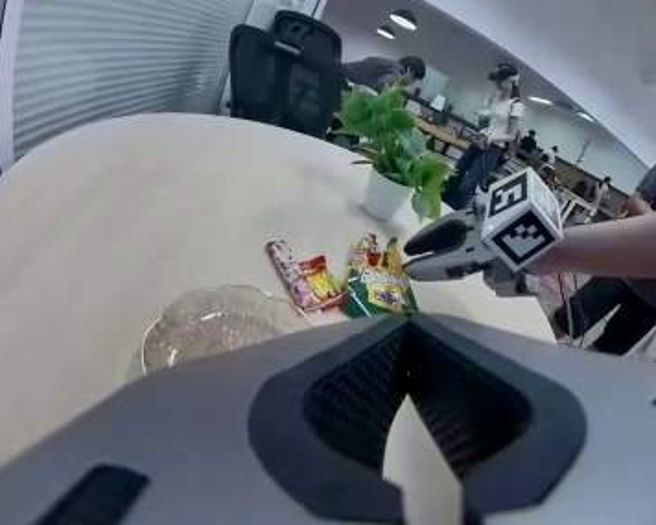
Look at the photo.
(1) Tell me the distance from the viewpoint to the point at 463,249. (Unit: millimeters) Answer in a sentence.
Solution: The point at 463,249 is at a depth of 312 millimeters.
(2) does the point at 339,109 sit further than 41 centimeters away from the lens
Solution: yes
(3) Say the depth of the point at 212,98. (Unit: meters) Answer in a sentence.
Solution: Looking through the camera, the point at 212,98 is about 1.184 meters away.
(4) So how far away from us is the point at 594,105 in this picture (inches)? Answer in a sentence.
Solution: From where the picture was taken, the point at 594,105 is about 95.8 inches away.
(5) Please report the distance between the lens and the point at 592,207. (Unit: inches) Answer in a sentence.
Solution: The z-distance from the camera to the point at 592,207 is 119.5 inches.
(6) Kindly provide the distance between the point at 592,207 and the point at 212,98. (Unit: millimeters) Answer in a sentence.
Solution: The real-world distance between the point at 592,207 and the point at 212,98 is approximately 5000 millimeters.
